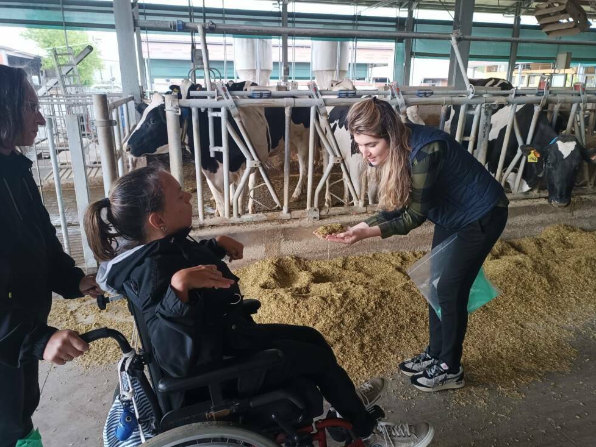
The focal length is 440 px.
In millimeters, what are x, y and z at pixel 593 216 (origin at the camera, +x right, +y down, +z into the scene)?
(3088, -70, 4531)

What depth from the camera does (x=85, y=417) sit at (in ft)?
6.72

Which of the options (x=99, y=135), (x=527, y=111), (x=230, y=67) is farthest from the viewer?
(x=230, y=67)

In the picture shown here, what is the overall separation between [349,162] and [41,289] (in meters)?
3.46

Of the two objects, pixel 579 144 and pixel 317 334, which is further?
pixel 579 144

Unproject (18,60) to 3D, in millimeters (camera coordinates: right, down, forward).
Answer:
(-5257, -3065, 8243)

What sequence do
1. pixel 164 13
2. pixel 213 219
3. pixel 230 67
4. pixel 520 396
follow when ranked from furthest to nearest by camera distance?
1. pixel 230 67
2. pixel 164 13
3. pixel 213 219
4. pixel 520 396

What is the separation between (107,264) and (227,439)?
61 centimetres

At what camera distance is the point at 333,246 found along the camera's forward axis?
12.3ft

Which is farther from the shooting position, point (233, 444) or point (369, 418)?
point (369, 418)

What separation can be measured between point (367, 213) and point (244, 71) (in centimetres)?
919

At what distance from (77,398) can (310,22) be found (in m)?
13.4

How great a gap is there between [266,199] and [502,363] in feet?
12.1

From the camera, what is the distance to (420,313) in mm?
2928

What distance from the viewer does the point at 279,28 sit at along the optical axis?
3233mm

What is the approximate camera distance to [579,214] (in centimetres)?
447

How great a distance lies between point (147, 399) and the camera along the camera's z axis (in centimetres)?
131

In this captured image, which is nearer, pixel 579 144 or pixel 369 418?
pixel 369 418

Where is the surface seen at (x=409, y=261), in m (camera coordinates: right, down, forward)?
(0.97, 0.33, 3.76)

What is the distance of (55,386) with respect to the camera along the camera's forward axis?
2268 mm

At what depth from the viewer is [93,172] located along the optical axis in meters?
6.78

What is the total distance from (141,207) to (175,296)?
1.03ft

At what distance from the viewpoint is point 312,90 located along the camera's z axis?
3503 mm
